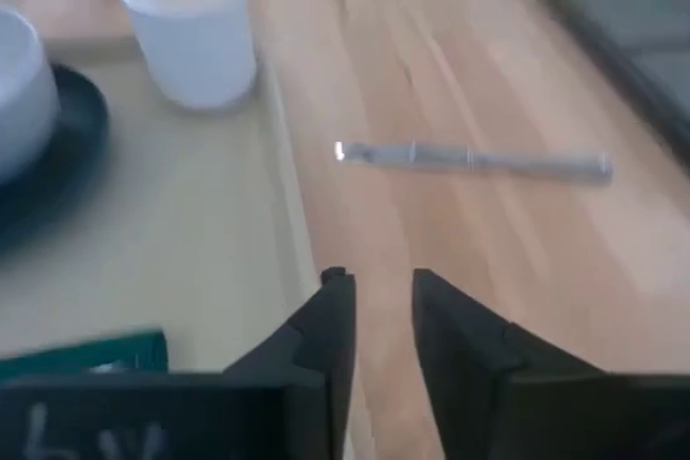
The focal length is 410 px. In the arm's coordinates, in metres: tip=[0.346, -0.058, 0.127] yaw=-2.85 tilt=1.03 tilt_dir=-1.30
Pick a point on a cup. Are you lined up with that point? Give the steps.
Cup: pixel (193, 32)
Spot straight below the gripper: (354, 425)
Offset right in the image ~ -0.110 m
Offset up in the image ~ 0.221 m
Image right, in the arm's axes = (cos(yaw), sin(yaw)) = (cos(-2.85), sin(-2.85)) = (-0.958, -0.287)
Image up, in the arm's axes = (-sin(yaw), cos(yaw)) = (0.287, -0.958)
Move = offset right * image right + offset up * image up = -0.110 * (-0.958, -0.287) + 0.221 * (0.287, -0.958) = (0.169, -0.180) m
Goal = tip + move = (0.346, -0.058) + (0.169, -0.180) = (0.515, -0.238) m
Distance to move = sqrt(0.169**2 + (-0.180)**2) = 0.247 m
Lined up (within 0.02 m)? 0.247 >= 0.02, so no
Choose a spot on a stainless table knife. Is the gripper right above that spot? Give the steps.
Stainless table knife: pixel (414, 155)
Spot straight below the gripper: (354, 425)
Offset right in the image ~ 0.050 m
Offset up in the image ~ 0.197 m
Image right, in the arm's axes = (cos(yaw), sin(yaw)) = (cos(-2.85), sin(-2.85)) = (-0.958, -0.287)
Image up, in the arm's axes = (-sin(yaw), cos(yaw)) = (0.287, -0.958)
Move = offset right * image right + offset up * image up = 0.050 * (-0.958, -0.287) + 0.197 * (0.287, -0.958) = (0.009, -0.203) m
Goal = tip + move = (0.346, -0.058) + (0.009, -0.203) = (0.355, -0.261) m
Distance to move = sqrt(0.009**2 + (-0.203)**2) = 0.203 m
Lined up (within 0.02 m)? 0.203 >= 0.02, so no
